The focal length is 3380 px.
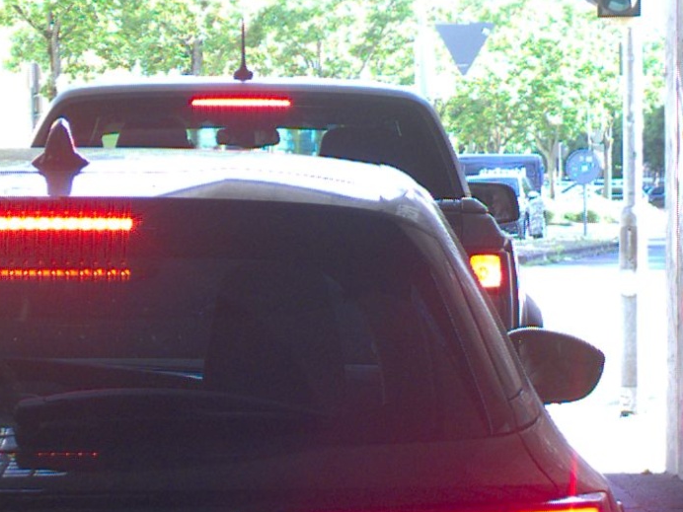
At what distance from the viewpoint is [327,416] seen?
4.58 m

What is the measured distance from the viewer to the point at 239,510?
4382mm

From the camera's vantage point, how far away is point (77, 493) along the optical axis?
4.37m

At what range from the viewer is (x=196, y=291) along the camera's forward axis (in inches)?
186

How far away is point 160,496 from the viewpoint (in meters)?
4.39

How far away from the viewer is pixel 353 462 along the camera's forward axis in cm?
450

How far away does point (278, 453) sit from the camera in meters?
4.46

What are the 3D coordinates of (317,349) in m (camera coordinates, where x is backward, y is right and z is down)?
(-4.74, -0.03, 0.13)

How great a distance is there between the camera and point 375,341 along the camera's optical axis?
187 inches

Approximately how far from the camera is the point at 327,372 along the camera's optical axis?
180 inches
